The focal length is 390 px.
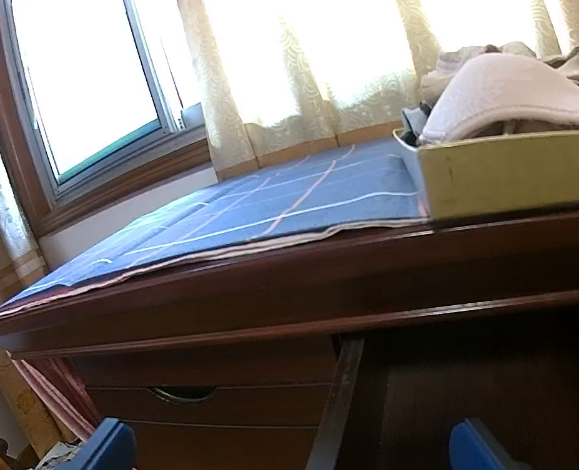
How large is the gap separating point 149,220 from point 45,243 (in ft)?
2.86

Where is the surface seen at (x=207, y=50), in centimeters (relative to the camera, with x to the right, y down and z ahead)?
(-16.1, -38.3, 70.2)

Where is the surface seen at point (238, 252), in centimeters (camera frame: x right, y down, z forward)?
(-2.7, 0.9, 20.0)

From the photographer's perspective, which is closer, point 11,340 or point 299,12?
point 11,340

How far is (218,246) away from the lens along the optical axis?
0.21 meters

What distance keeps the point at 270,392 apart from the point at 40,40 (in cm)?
136.9

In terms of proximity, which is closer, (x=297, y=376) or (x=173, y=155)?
(x=297, y=376)

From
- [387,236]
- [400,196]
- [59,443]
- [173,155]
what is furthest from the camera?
[59,443]

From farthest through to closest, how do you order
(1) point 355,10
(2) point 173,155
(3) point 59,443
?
(3) point 59,443, (2) point 173,155, (1) point 355,10

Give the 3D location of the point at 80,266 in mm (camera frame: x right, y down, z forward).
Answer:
(-202, 23, 332)

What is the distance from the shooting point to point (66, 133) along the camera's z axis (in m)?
1.07

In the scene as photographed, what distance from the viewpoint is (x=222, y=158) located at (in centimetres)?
80.9

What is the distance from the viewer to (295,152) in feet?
2.50

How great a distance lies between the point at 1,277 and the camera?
1.01 m

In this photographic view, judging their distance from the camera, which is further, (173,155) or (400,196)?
(173,155)

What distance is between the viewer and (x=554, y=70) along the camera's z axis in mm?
166

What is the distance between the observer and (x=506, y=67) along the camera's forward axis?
17.3 cm

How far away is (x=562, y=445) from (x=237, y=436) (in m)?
0.27

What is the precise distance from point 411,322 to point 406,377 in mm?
120

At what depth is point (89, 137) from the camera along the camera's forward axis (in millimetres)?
1050

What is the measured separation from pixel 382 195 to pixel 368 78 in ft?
1.71

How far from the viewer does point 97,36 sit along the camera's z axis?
0.93m

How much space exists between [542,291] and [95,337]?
29.7 cm
